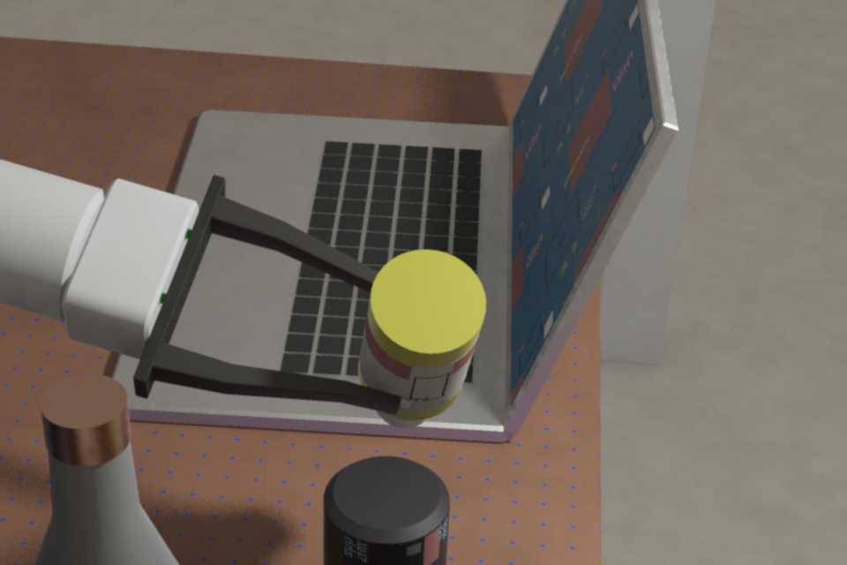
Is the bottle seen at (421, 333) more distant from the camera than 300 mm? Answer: yep
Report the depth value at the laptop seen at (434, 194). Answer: roughly 1092 mm
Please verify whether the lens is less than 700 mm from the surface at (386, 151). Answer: nope
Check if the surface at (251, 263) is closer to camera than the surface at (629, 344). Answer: yep
